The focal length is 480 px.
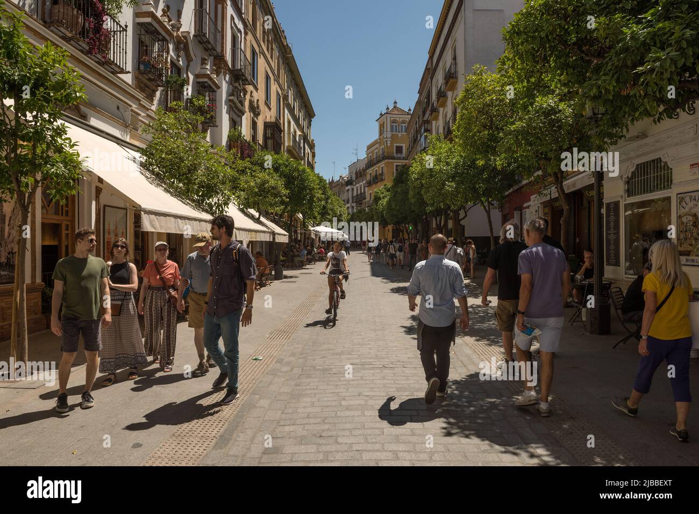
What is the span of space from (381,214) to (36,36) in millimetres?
45763

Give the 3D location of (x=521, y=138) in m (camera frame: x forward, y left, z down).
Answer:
(9.33, -3.31, -2.28)

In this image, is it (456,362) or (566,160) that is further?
(566,160)

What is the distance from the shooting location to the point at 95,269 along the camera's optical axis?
4.94m

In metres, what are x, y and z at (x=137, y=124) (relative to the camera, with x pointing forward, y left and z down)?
(13.09, 5.72, -3.58)

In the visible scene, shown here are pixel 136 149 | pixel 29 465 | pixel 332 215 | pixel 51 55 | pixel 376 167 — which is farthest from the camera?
pixel 376 167

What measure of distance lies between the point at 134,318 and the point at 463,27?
28072 millimetres

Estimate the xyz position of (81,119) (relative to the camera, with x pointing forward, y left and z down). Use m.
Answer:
(10.03, 5.55, -2.85)

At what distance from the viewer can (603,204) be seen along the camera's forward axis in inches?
492

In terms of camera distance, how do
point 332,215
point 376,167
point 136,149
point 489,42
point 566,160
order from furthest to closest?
1. point 376,167
2. point 332,215
3. point 489,42
4. point 136,149
5. point 566,160

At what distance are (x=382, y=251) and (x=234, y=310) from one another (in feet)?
127

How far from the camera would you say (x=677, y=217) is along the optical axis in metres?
9.02

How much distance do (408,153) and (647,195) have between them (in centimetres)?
4954

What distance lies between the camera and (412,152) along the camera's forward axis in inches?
2156

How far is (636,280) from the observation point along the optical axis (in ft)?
23.6

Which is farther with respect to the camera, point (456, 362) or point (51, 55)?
point (456, 362)

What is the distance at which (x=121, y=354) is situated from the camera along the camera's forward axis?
588cm

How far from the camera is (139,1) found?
44.5ft

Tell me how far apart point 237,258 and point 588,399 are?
392cm

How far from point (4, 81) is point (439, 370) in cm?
566

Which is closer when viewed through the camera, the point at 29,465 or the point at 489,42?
the point at 29,465

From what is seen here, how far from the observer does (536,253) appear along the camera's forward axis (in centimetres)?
464

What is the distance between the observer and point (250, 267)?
507 centimetres
